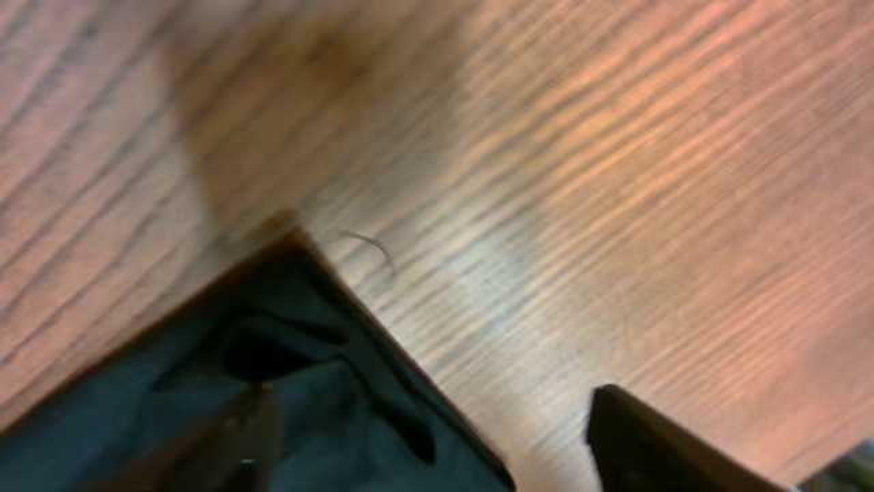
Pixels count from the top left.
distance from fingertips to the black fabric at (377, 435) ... 116 millimeters.
